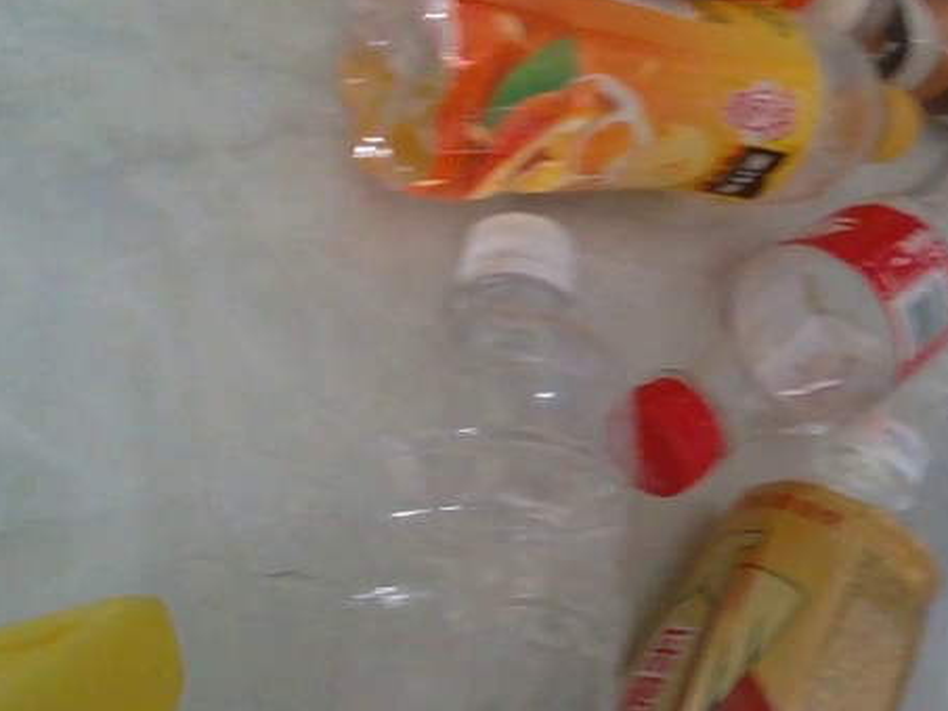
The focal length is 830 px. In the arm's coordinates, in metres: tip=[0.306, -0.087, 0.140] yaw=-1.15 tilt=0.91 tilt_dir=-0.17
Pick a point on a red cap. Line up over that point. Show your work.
Red cap: pixel (665, 433)
Going straight down, the gripper lands at: (273, 590)
Offset right in the image ≈ 0.084 m
Offset up in the image ≈ 0.038 m
Image right, in the arm's axes = (cos(yaw), sin(yaw)) = (cos(-1.15), sin(-1.15)) = (0.408, -0.913)
Image up, in the arm's axes = (-sin(yaw), cos(yaw)) = (0.913, 0.408)
Move = offset right × image right + offset up × image up = 0.084 × (0.408, -0.913) + 0.038 × (0.913, 0.408) = (0.069, -0.061) m
Target = tip + move = (0.306, -0.087) + (0.069, -0.061) = (0.375, -0.148) m
Distance to move = √(0.069² + (-0.061)²) = 0.092 m
Lined up before moving (within 0.02 m)? 0.092 ≥ 0.02, so no
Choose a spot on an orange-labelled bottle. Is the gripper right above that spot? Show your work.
Orange-labelled bottle: pixel (594, 95)
Going straight down, the gripper lands at: (273, 590)
Offset right in the image ≈ 0.048 m
Offset up in the image ≈ 0.115 m
Image right, in the arm's axes = (cos(yaw), sin(yaw)) = (cos(-1.15), sin(-1.15)) = (0.408, -0.913)
Image up, in the arm's axes = (-sin(yaw), cos(yaw)) = (0.913, 0.408)
Move = offset right × image right + offset up × image up = 0.048 × (0.408, -0.913) + 0.115 × (0.913, 0.408) = (0.125, 0.003) m
Target = tip + move = (0.306, -0.087) + (0.125, 0.003) = (0.431, -0.084) m
Distance to move = √(0.125² + 0.003²) = 0.125 m
Lined up (within 0.02 m)? 0.125 ≥ 0.02, so no
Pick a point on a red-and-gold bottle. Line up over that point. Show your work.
Red-and-gold bottle: pixel (783, 661)
Going straight down, the gripper lands at: (273, 590)
Offset right in the image ≈ 0.107 m
Offset up in the image ≈ -0.017 m
Image right, in the arm's axes = (cos(yaw), sin(yaw)) = (cos(-1.15), sin(-1.15)) = (0.408, -0.913)
Image up, in the arm's axes = (-sin(yaw), cos(yaw)) = (0.913, 0.408)
Move = offset right × image right + offset up × image up = 0.107 × (0.408, -0.913) + (-0.017) × (0.913, 0.408) = (0.028, -0.105) m
Target = tip + move = (0.306, -0.087) + (0.028, -0.105) = (0.334, -0.192) m
Distance to move = √(0.028² + (-0.105)²) = 0.109 m
Lined up before moving (within 0.02 m)? 0.109 ≥ 0.02, so no
